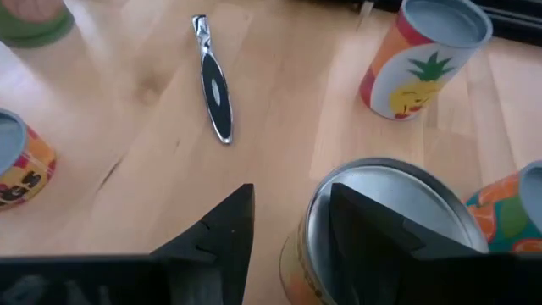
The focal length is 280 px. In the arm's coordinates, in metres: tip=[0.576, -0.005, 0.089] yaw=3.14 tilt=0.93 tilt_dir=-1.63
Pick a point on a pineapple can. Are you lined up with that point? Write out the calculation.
Pineapple can: pixel (423, 56)
Going straight down, the gripper lands at: (275, 251)
Gap right in the image ~ 0.097 m
Gap up in the image ~ 0.115 m
Image right, in the arm's axes = (cos(yaw), sin(yaw)) = (cos(3.14), sin(3.14)) = (-1.000, 0.002)
Image up, in the arm's axes = (-sin(yaw), cos(yaw)) = (-0.002, -1.000)
Move = gap right * image right + gap up * image up = 0.097 * (-1.000, 0.002) + 0.115 * (-0.002, -1.000) = (-0.097, -0.115) m
Goal = tip + move = (0.576, -0.005) + (-0.097, -0.115) = (0.479, -0.120) m
Distance to move = sqrt((-0.097)**2 + (-0.115)**2) = 0.150 m
Lined up (within 0.02 m)? 0.150 >= 0.02, so no
